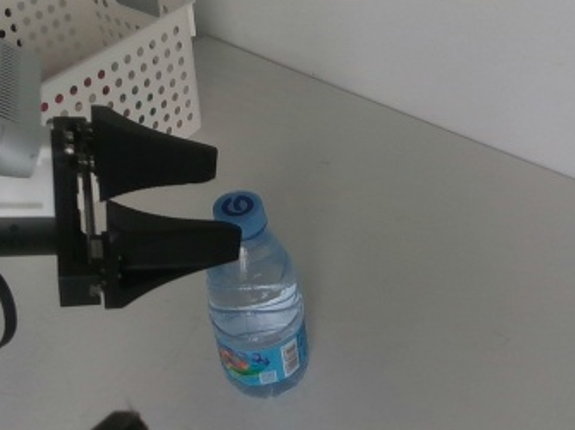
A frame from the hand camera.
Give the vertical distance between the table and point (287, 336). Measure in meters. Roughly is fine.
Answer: 0.07
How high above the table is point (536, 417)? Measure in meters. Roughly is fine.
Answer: 0.00
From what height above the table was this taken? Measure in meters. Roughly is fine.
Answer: 0.48
